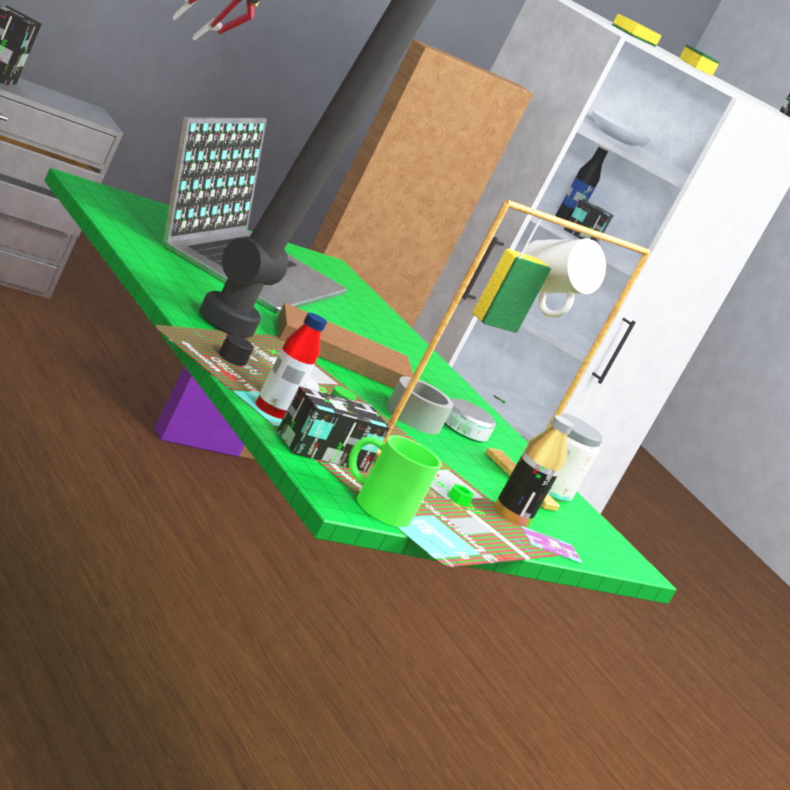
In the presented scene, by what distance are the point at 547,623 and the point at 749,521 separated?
1604 mm

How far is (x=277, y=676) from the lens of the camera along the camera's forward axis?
3.07 meters

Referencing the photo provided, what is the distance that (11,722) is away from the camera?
8.352ft

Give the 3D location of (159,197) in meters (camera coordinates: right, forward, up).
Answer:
(-0.784, 5.472, 0.658)

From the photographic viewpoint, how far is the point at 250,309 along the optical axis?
2.54 m

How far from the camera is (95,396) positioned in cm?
387.6

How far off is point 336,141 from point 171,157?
3.09 metres

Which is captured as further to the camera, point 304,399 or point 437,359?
point 437,359

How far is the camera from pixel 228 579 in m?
3.34

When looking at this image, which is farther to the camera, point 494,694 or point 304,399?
point 494,694

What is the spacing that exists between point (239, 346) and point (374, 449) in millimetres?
287

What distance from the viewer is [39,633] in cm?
281.4

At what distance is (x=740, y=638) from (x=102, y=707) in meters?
2.27

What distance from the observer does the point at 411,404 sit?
2526mm

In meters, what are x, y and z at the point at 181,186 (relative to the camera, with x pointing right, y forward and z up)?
(-0.360, 2.768, 0.352)

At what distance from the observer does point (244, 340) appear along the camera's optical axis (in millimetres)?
2428

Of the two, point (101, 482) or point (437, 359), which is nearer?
point (437, 359)
